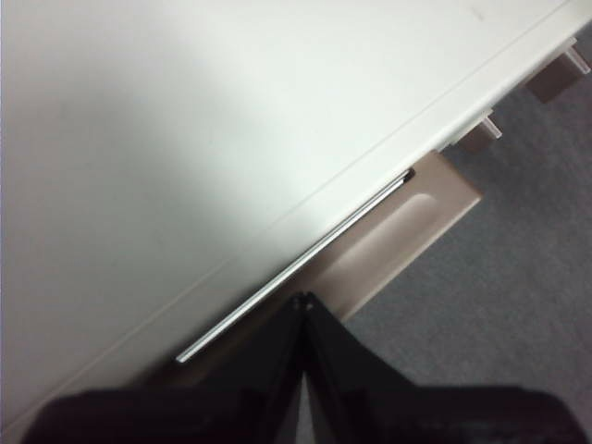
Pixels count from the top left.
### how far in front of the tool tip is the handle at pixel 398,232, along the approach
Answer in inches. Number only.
1.4

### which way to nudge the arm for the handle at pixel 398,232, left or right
right

